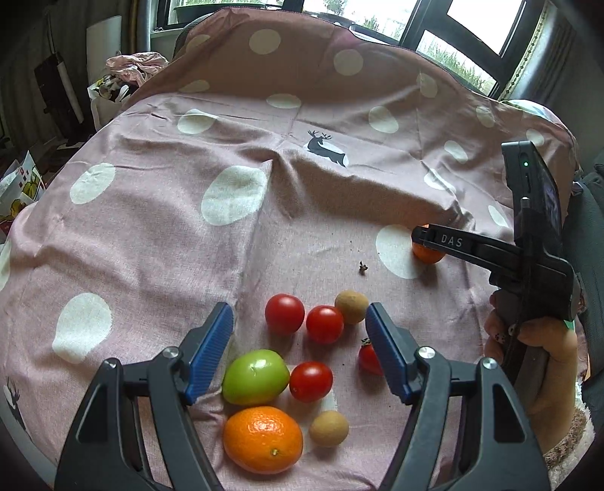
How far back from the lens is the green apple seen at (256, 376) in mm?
113 mm.

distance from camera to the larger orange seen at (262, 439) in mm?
85 mm.

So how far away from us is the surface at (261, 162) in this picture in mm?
225 mm.

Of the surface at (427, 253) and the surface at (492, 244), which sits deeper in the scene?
The surface at (427, 253).

